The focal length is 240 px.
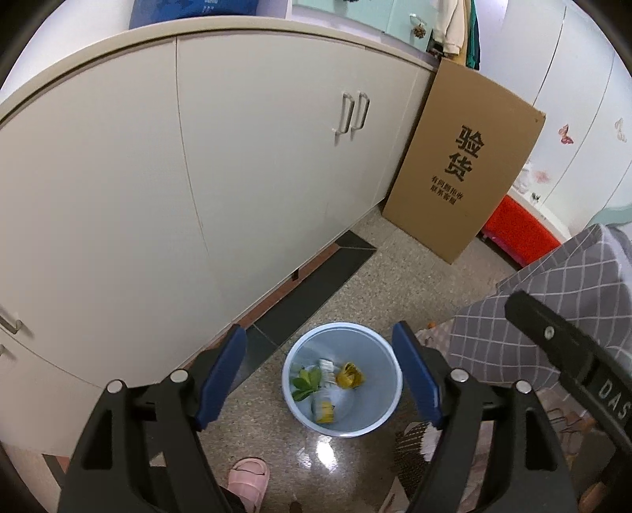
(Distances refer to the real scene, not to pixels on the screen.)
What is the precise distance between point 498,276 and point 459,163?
70.7 cm

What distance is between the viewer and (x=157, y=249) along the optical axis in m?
0.309

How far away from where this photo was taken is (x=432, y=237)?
104.7cm

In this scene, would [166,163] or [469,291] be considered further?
[469,291]

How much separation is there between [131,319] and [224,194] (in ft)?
0.915

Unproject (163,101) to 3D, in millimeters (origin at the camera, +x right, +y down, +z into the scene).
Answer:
(-170, -179, 181)

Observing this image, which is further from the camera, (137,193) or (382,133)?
(382,133)

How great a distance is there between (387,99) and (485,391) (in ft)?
2.331

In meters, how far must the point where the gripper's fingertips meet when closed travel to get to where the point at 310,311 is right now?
0.692

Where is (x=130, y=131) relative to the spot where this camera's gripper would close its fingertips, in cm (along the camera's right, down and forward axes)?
(-20.1, -17.7, 4.2)

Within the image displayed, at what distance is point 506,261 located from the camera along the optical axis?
1.164m

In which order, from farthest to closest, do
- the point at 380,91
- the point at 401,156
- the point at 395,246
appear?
1. the point at 395,246
2. the point at 401,156
3. the point at 380,91

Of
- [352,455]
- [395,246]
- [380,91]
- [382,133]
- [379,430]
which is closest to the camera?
[380,91]

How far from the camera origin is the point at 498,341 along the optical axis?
0.296m

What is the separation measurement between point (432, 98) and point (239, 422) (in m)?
1.254

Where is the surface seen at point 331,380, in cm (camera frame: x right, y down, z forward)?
(3.8, 32.7, 63.0)

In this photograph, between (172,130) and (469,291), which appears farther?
(469,291)

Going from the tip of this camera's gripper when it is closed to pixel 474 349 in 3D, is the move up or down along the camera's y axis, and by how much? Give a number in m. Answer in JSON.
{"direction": "down", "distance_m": 0.117}

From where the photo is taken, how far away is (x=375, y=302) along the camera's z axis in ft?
2.853

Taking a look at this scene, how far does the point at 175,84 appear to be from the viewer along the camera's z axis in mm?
177

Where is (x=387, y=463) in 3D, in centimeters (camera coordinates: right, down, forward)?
(20.8, 60.0, 52.5)

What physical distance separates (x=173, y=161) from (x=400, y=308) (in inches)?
33.29

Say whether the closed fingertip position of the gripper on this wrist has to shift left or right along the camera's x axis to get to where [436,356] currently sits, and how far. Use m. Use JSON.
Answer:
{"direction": "right", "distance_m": 0.047}

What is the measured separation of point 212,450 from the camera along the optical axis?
0.482m

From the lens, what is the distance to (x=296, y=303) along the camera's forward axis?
0.822 m

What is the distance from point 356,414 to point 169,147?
65.1 centimetres

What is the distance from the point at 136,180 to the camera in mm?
218
